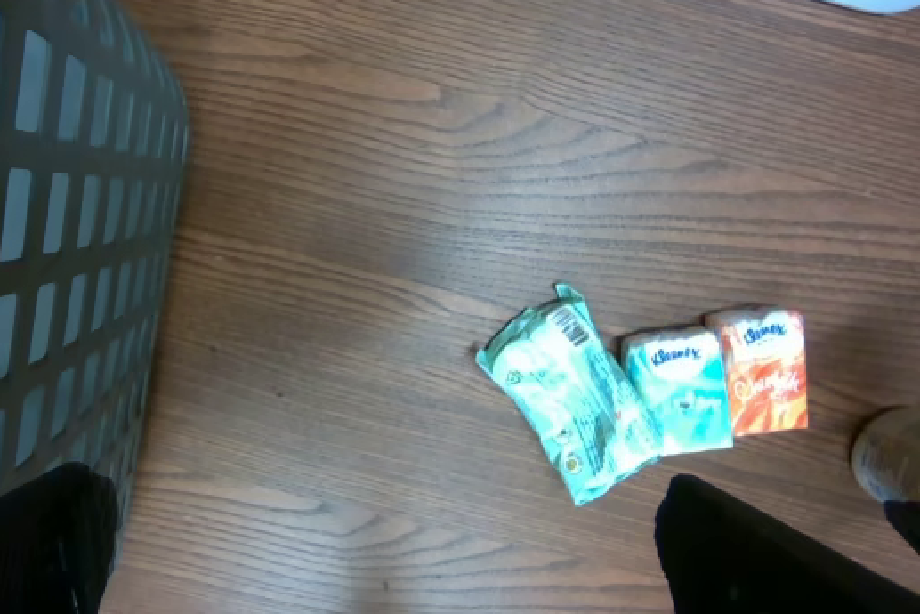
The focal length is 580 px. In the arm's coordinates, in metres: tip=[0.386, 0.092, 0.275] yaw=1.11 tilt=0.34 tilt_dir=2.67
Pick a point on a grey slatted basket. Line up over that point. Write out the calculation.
Grey slatted basket: pixel (6, 241)
Where the gripper would land: (378, 296)
Gap right in the image ≈ -0.101 m
Gap up in the image ≈ 0.040 m
Image right, in the arm's axes = (cos(yaw), sin(yaw)) = (cos(1.11), sin(1.11)) = (0.445, 0.896)
Image up, in the arm's axes = (-sin(yaw), cos(yaw)) = (-0.896, 0.445)
Move = gap right × image right + gap up × image up = -0.101 × (0.445, 0.896) + 0.040 × (-0.896, 0.445) = (-0.081, -0.073) m
Goal = tip + move = (0.386, 0.092) + (-0.081, -0.073) = (0.305, 0.019) m
Length of the move = √((-0.081)² + (-0.073)²) = 0.109 m
Already lined up (within 0.02 m)? 0.109 ≥ 0.02, so no
